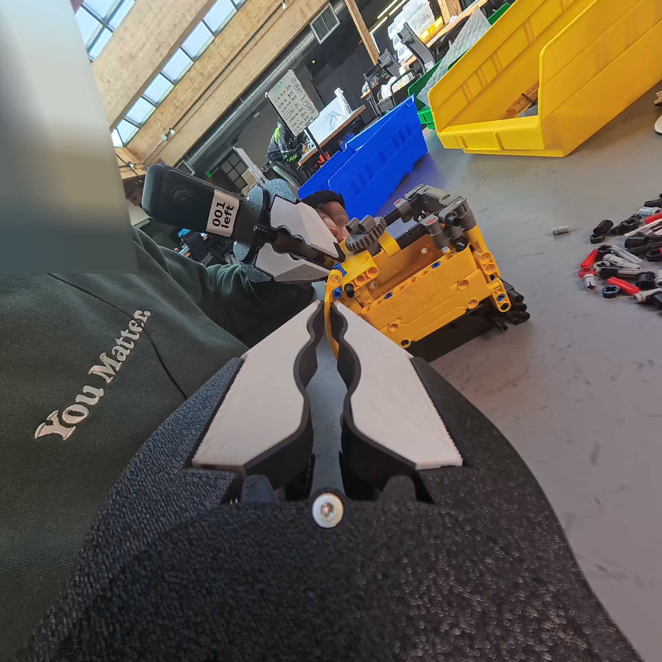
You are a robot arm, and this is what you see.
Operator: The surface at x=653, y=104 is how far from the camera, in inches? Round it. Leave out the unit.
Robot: 10
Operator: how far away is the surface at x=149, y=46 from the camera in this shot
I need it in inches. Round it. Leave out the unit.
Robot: 153
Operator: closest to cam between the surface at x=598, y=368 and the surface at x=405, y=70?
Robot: surface at x=598, y=368
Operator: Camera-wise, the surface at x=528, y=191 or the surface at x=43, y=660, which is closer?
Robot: surface at x=43, y=660
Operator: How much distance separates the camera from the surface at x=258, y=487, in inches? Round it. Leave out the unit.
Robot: 2
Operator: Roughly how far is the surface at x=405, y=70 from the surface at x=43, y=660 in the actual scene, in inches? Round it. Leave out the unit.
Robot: 110
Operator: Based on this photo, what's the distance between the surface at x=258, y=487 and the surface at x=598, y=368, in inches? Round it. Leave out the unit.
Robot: 7
